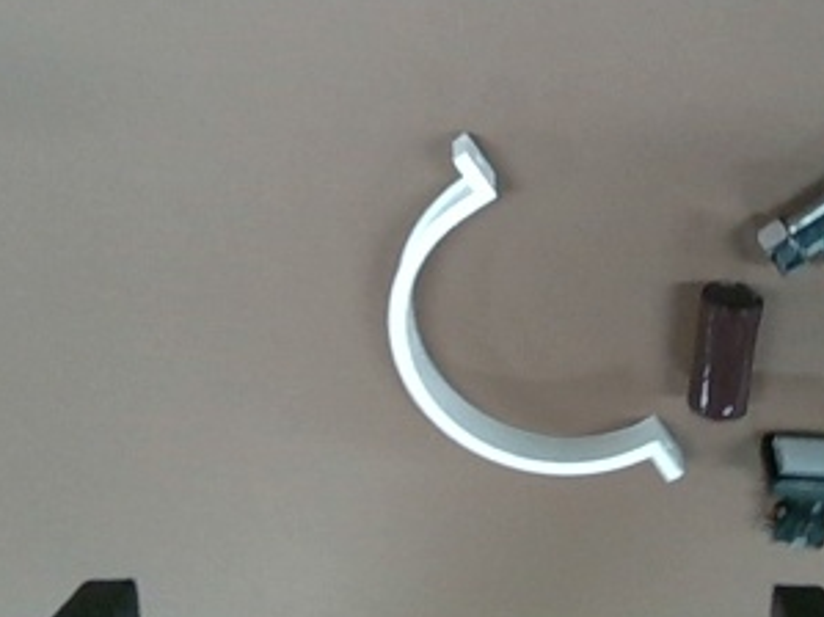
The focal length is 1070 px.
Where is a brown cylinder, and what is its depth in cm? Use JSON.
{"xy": [728, 309], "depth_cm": 49.1}
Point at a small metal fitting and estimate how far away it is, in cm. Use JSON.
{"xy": [817, 229], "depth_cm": 48.1}
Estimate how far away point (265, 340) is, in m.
0.54
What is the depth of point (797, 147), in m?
0.48
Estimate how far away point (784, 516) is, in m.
0.54
